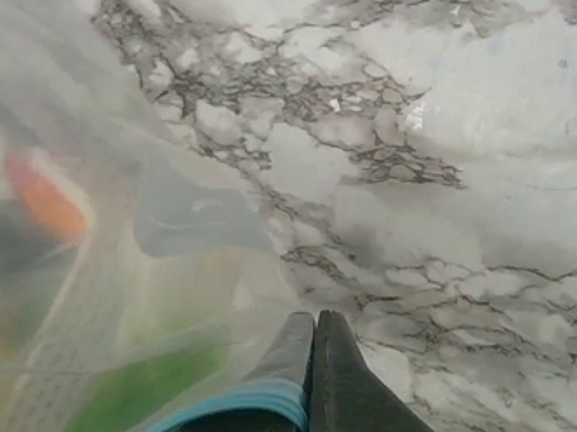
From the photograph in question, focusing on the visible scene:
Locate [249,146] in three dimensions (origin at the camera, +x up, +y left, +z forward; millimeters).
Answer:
(43, 24, 434)

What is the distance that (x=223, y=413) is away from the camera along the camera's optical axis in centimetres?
8.9

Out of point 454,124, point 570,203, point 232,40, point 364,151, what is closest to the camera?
point 570,203

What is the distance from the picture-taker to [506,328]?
14.04 inches

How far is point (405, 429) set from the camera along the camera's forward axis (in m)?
0.082

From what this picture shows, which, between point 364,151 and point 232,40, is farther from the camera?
point 232,40

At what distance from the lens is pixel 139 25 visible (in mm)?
474

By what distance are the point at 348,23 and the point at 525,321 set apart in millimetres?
197

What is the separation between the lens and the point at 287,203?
1.381ft

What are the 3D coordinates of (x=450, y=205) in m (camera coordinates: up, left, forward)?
(0.006, -0.090, 0.370)

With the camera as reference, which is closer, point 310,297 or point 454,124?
point 454,124

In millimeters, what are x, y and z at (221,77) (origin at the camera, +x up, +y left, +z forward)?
(88, 42, 442)

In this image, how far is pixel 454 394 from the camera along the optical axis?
1.218 feet

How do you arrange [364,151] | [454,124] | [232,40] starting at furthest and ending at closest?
[232,40], [364,151], [454,124]

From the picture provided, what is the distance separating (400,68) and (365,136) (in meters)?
0.043

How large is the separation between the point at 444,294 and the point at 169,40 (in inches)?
9.66

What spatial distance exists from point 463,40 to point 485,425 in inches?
8.30

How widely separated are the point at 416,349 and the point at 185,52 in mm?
241

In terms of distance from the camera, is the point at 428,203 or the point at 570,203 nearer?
the point at 570,203

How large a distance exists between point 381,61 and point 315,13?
53 mm

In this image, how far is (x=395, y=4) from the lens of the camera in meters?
0.385

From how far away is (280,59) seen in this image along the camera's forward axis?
1.381ft

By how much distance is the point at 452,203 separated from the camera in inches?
14.56
